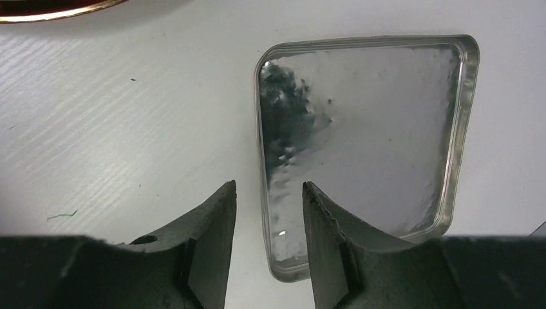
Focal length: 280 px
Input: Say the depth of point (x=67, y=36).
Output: roughly 14.7 centimetres
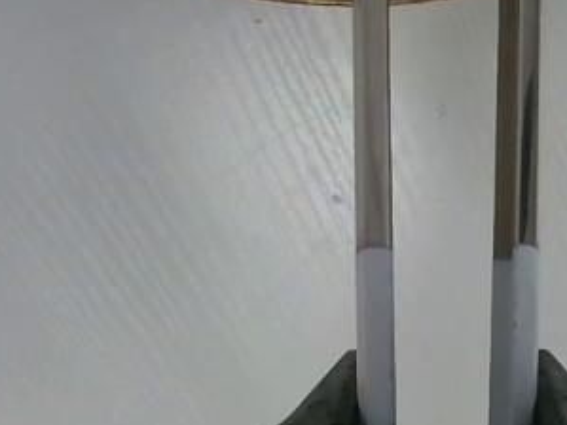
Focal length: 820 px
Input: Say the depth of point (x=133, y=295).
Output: roughly 28.6 centimetres
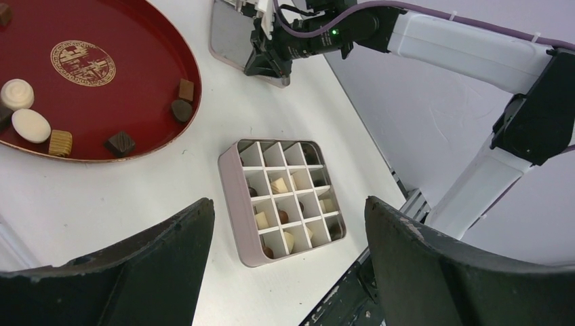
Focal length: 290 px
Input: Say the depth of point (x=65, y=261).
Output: roughly 29.7 centimetres
